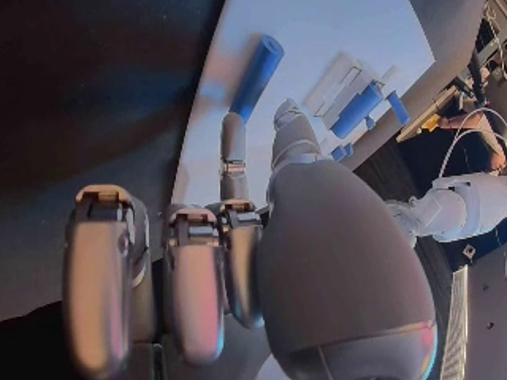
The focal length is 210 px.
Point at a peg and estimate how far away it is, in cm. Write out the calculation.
Pixel: (255, 73)
Edge pixels: (238, 113), (274, 39)
Size in the image = √((274 − 238)² + (113 − 39)²) = 82 px
Actual size ≈ 4.2 cm
Depth = focal length × actual size ÷ size in the image = 210 × 4.2 ÷ 82 = 10.8 cm
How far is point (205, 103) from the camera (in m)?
0.125
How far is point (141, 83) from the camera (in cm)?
9.1
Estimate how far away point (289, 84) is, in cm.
15.5
